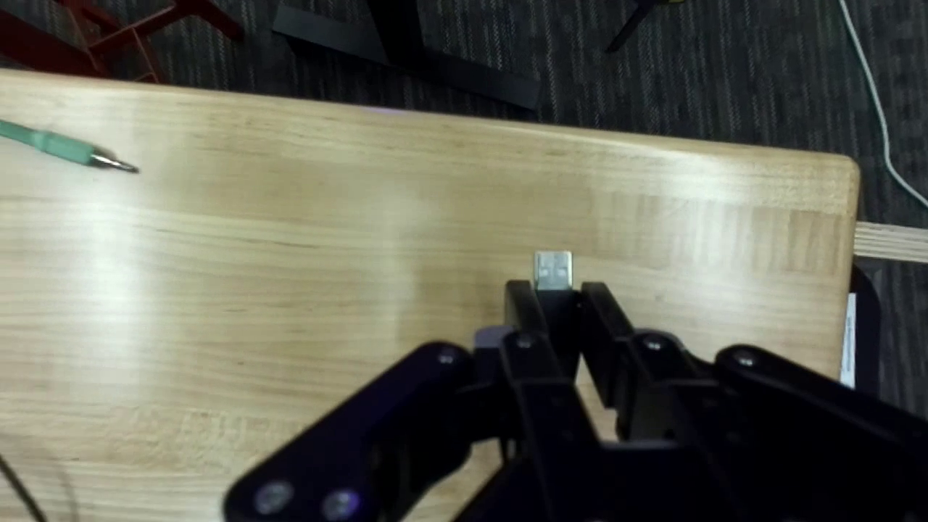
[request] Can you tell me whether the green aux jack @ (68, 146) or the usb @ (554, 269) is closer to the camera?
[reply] the usb
